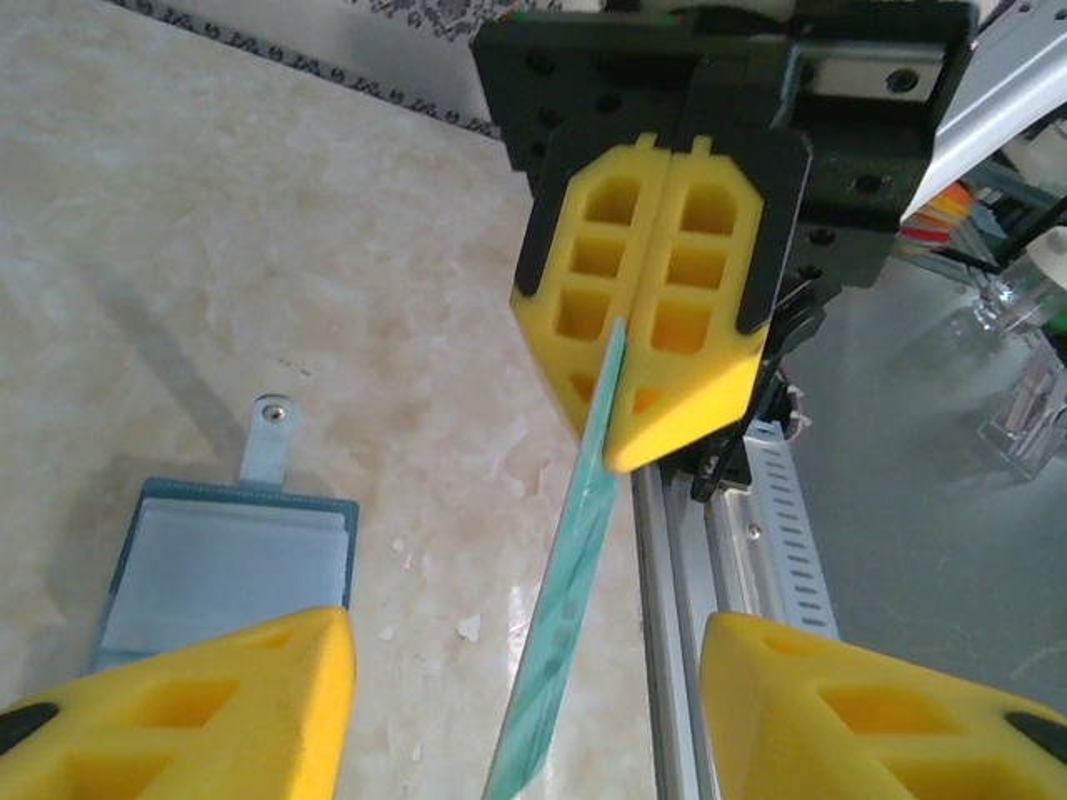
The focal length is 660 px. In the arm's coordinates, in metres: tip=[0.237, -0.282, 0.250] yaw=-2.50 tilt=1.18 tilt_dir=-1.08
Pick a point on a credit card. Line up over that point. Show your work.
Credit card: pixel (574, 567)
Where the gripper would land: below the picture
Offset right in the picture ≈ 0.015 m
Offset up in the picture ≈ 0.022 m
Picture right, in the arm's axes = (cos(yaw), sin(yaw)) = (cos(-2.50), sin(-2.50)) = (-0.801, -0.598)
Picture up, in the arm's axes = (-sin(yaw), cos(yaw)) = (0.598, -0.801)
Move = offset right · picture right + offset up · picture up = 0.015 · (-0.801, -0.598) + 0.022 · (0.598, -0.801) = (0.001, -0.027) m
Goal = tip + move = (0.237, -0.282) + (0.001, -0.027) = (0.238, -0.309) m
Length of the move = √(0.001² + (-0.027)²) = 0.027 m
Lined up to begin with (within 0.02 m)? 0.027 ≥ 0.02, so no
